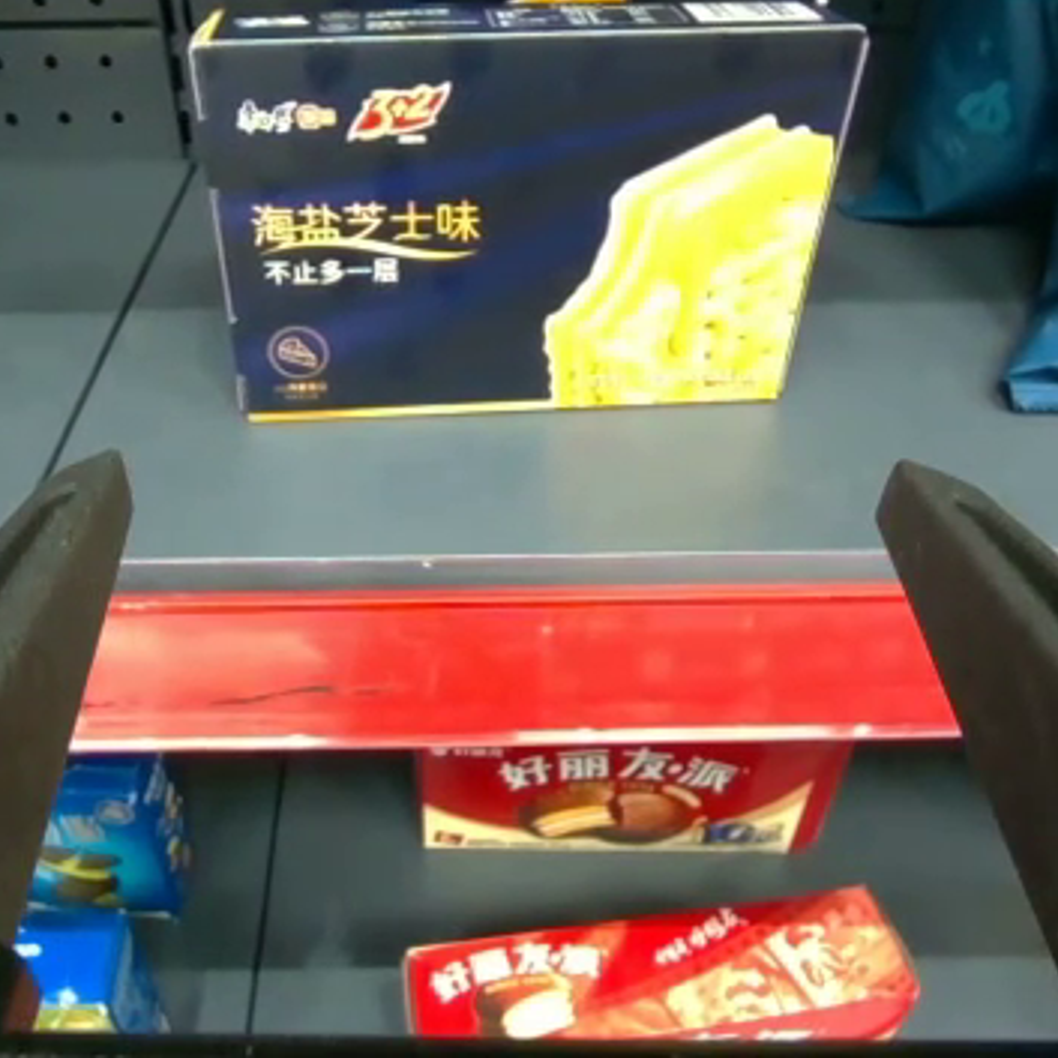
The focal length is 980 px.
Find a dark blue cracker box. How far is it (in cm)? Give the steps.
Position in the image: (523, 178)
Endpoints: (216, 218), (827, 195)
Size in pixels = sqrt((827 - 216)^2 + (218 - 195)^2) = 611 px
Actual size: about 15.6 cm
Distance from the camera = focal length * actual size / size in pixels = 980 * 15.6 / 611 = 25.0 cm
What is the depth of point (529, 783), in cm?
58.1
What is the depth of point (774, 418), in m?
0.282
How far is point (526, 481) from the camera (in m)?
0.260
